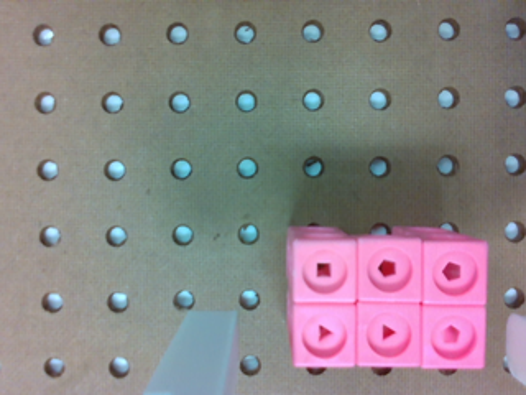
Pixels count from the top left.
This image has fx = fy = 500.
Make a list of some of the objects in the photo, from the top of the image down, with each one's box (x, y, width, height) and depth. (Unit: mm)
1. pink plastic cube block: [288, 227, 69, 76], 156 mm
2. pink plastic cube block: [393, 227, 95, 77], 157 mm
3. pink plastic cube block: [358, 235, 63, 68], 158 mm
4. pink plastic cube block: [357, 301, 64, 66], 156 mm
5. pink plastic cube block: [288, 301, 67, 66], 157 mm
6. pink plastic cube block: [422, 304, 65, 65], 159 mm

